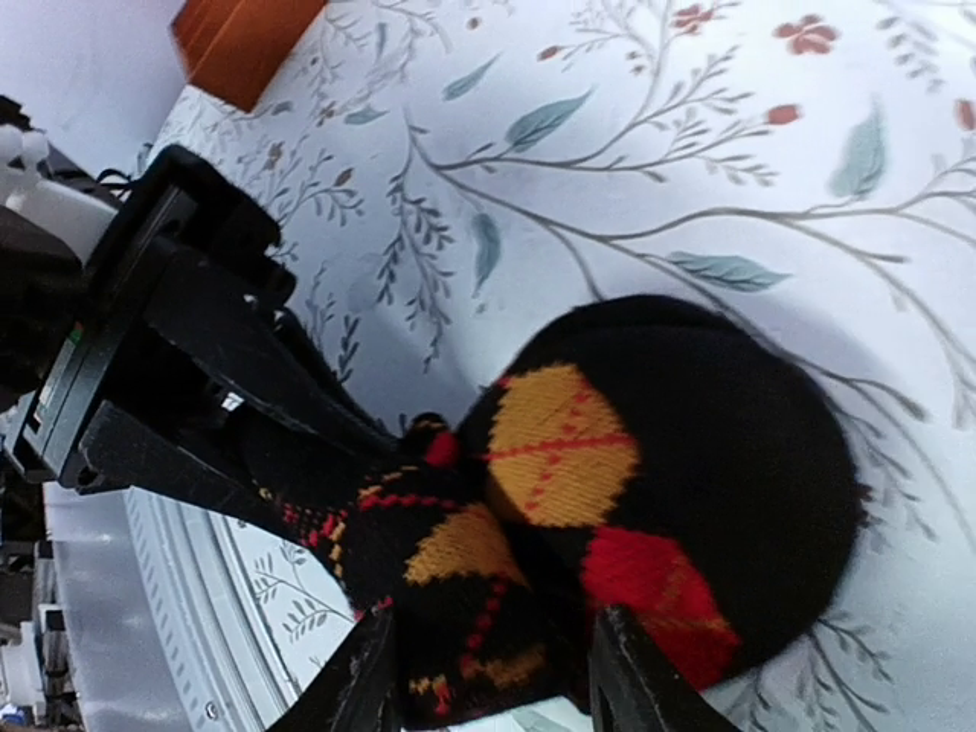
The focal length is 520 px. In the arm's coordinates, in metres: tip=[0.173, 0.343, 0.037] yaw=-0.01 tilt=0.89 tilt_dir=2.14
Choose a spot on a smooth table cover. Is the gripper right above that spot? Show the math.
Smooth table cover: at (476, 168)
Where the gripper would land: (497, 628)
Error right in the image ≈ -0.023 m
Error up in the image ≈ 0.130 m
Image right, in the arm's axes = (cos(yaw), sin(yaw)) = (cos(-0.01), sin(-0.01)) = (1.000, -0.010)
Image up, in the arm's axes = (-sin(yaw), cos(yaw)) = (0.010, 1.000)
Move = error right * image right + error up * image up = -0.023 * (1.000, -0.010) + 0.130 * (0.010, 1.000) = (-0.022, 0.130) m
New position = tip + move = (0.173, 0.343) + (-0.022, 0.130) = (0.151, 0.473) m
Length of the move = sqrt((-0.022)^2 + 0.130^2) = 0.132 m
Lined up (within 0.02 m)? 0.132 >= 0.02, so no
